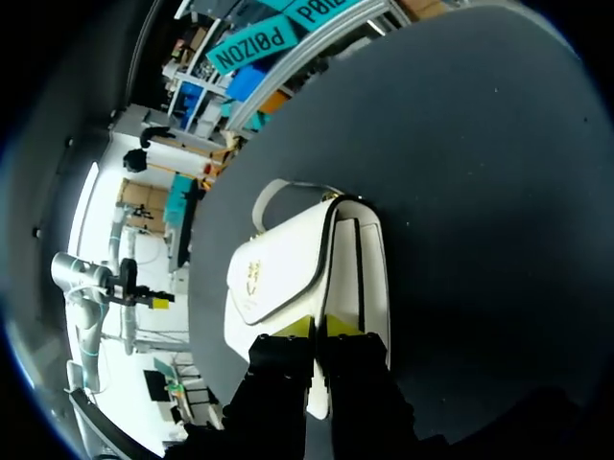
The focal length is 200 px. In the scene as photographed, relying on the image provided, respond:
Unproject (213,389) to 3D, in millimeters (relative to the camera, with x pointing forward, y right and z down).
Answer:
(408, -301, 436)

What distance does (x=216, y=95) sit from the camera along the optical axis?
7.160 feet

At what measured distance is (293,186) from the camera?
0.897 ft

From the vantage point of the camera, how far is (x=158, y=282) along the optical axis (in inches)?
75.69

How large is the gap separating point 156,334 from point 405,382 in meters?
2.208

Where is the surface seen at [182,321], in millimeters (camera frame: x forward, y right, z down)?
(1948, -1660, 1021)

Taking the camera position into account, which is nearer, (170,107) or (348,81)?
(348,81)

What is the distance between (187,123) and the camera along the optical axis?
2552 millimetres

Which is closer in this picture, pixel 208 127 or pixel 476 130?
pixel 476 130

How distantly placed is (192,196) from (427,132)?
1607 mm

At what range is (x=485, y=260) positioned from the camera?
102 mm

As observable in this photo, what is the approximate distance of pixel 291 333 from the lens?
0.290 ft

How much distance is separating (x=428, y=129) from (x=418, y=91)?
0.192 feet

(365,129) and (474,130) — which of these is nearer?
(474,130)

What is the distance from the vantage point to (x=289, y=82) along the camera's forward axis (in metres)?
1.221

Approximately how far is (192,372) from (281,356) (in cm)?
272.0

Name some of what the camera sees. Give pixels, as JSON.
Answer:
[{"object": "bag", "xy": [288, 277]}]

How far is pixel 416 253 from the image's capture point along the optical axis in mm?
141
